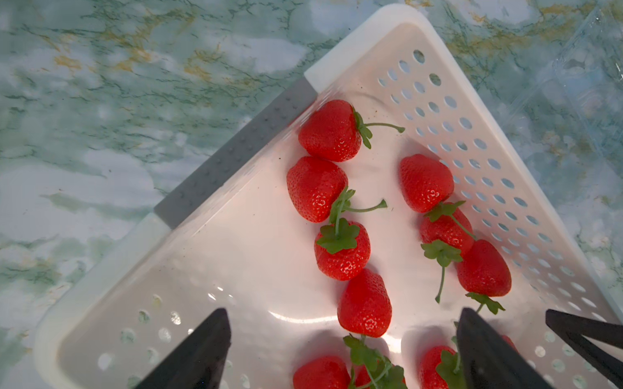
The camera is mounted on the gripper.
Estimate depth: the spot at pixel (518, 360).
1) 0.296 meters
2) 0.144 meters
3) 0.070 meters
3
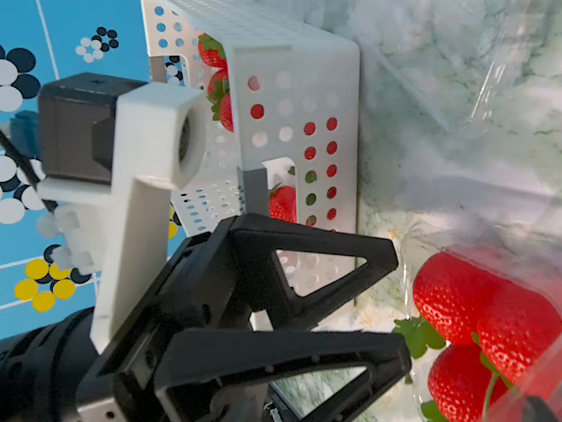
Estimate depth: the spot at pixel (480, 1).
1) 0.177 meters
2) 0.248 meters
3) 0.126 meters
1
